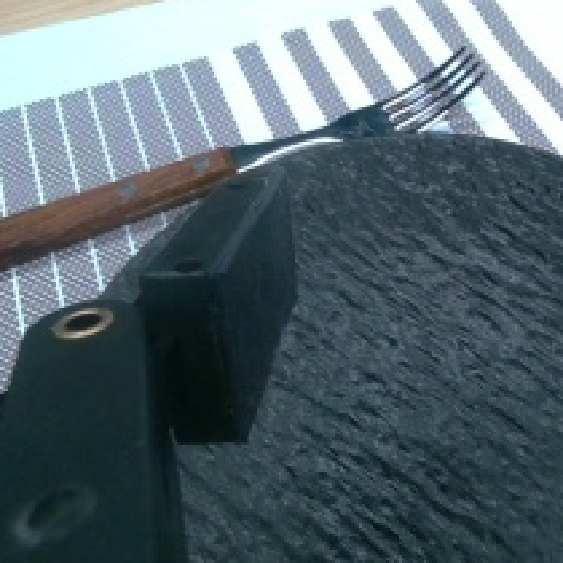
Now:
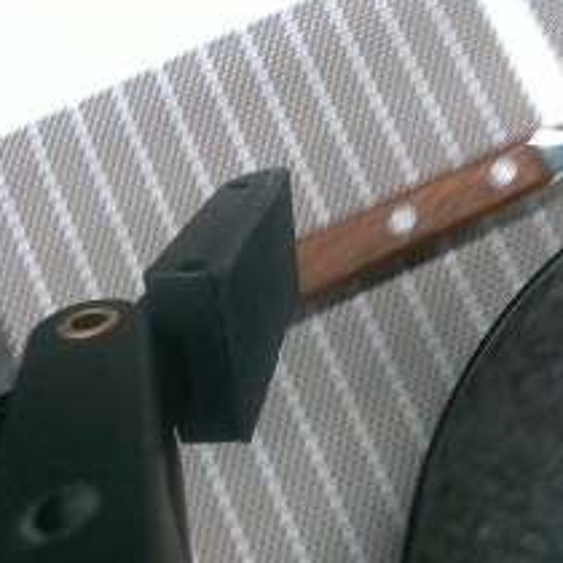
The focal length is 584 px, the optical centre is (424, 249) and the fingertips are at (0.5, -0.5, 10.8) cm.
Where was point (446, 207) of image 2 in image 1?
[159, 182]
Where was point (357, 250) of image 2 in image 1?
[88, 208]
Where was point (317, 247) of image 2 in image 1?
[60, 207]
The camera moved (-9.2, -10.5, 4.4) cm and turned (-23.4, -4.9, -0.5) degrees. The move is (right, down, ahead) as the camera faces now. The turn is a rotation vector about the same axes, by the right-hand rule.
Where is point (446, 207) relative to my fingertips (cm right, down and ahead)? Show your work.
In image 1: (159, 182)
Lens distortion: small
With the camera's turn undone = (159, 182) rotated by (23.4, 4.9, 0.5) degrees = (186, -82)
Parallax in y = -82 - 207 = -289 px
Pixels from centre = -82 - 249 = -331 px
Depth = (focal length * move down - pixels from centre * move ahead) / parallax = (584 * (-10.5) - (-331) * 4.4) / (-289) = (-6132 - (-1456.4)) / (-289) = -4675.6 / (-289) = 16.2 cm
Right of the camera = (x - centre x) * depth / focal length = (446 - 424) * 16.2 / 584 = 0.6 cm
Down from the camera = (y - centre y) * depth / focal length = (207 - 249) * 16.2 / 584 = -1.2 cm
Offset = (right, down, depth) - fingertips = (0.6, -1.2, 16.2) - (0.5, -0.5, 10.8) = (0.1, -0.7, 5.4) cm
Between the fingers? no
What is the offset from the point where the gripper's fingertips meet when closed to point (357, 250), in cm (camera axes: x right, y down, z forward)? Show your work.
In image 1: (88, 208)
Lens distortion: small
With the camera's turn undone = (88, 208) rotated by (23.4, 4.9, 0.5) degrees = (118, -49)
Parallax in y = -49 - 250 = -299 px
Pixels from centre = -49 - 249 = -298 px
Depth = (focal length * move down - pixels from centre * move ahead) / parallax = (584 * (-10.5) - (-298) * 4.4) / (-299) = (-6132 - (-1311.2)) / (-299) = -4820.8 / (-299) = 16.1 cm
Right of the camera = (x - centre x) * depth / focal length = (357 - 424) * 16.1 / 584 = -1.8 cm
Down from the camera = (y - centre y) * depth / focal length = (250 - 249) * 16.1 / 584 = 0.0 cm
Offset = (right, down, depth) - fingertips = (-1.8, 0.0, 16.1) - (0.5, -0.5, 10.8) = (-2.3, 0.5, 5.3) cm
Between the fingers? no
